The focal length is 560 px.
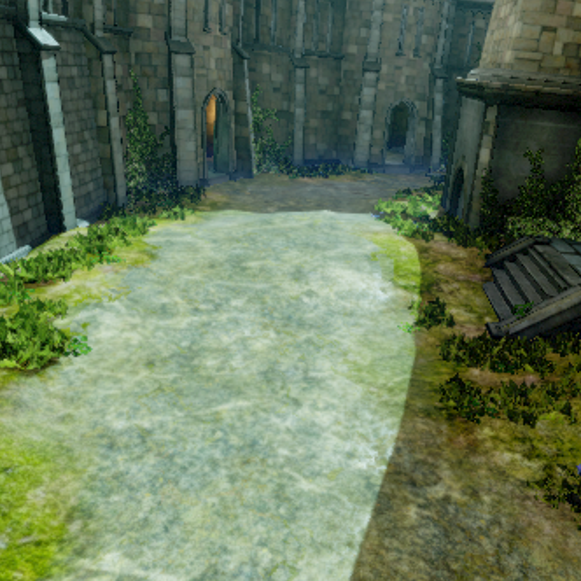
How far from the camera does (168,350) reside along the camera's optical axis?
10595 mm

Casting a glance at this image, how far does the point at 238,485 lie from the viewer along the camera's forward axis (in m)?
7.59

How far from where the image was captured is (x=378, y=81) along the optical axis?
29.5 meters

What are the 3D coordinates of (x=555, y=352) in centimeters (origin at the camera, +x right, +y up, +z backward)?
(536, -121, -1091)

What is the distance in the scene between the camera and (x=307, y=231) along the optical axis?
17.0 meters

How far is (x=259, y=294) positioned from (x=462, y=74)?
24.8 meters

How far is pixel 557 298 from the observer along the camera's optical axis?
38.7 ft

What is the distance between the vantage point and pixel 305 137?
97.1 feet

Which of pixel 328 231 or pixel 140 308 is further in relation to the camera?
pixel 328 231

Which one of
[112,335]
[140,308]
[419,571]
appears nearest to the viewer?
[419,571]

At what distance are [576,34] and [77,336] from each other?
15.2 m

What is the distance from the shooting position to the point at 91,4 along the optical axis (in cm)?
1693

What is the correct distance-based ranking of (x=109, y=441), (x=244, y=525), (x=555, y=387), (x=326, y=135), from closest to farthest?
1. (x=244, y=525)
2. (x=109, y=441)
3. (x=555, y=387)
4. (x=326, y=135)

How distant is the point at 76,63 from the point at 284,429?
13.7 m

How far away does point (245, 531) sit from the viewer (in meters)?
6.91

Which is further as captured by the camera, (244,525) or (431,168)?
(431,168)

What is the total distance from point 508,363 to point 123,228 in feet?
33.8

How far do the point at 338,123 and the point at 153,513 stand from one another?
26.9 metres

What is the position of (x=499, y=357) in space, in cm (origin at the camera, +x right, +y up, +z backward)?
(413, -128, -1074)

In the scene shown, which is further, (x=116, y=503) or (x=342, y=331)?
(x=342, y=331)

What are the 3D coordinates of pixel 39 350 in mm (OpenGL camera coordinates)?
(-3968, -911, -9527)

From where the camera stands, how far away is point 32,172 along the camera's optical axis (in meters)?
15.1

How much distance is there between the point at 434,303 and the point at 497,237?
505 centimetres
